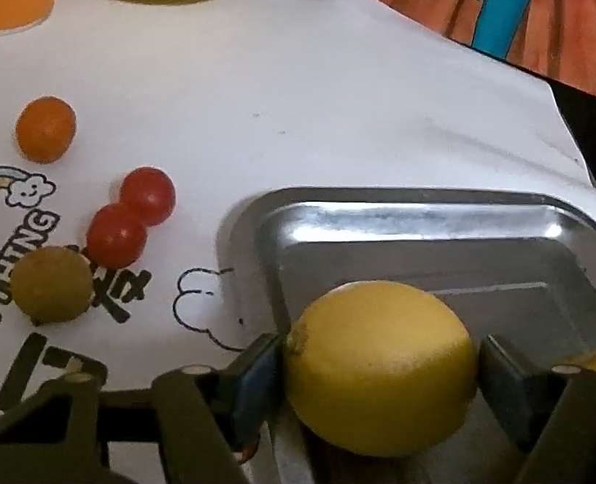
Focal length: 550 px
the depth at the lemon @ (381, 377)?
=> Roughly 13.0 cm.
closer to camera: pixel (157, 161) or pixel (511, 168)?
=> Pixel (157, 161).
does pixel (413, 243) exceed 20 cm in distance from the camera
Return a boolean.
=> True
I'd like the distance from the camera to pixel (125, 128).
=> Roughly 26.7 cm.
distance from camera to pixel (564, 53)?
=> Roughly 75.9 cm.
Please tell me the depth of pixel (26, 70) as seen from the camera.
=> Roughly 27.9 cm.
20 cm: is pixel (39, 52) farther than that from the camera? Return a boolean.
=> True
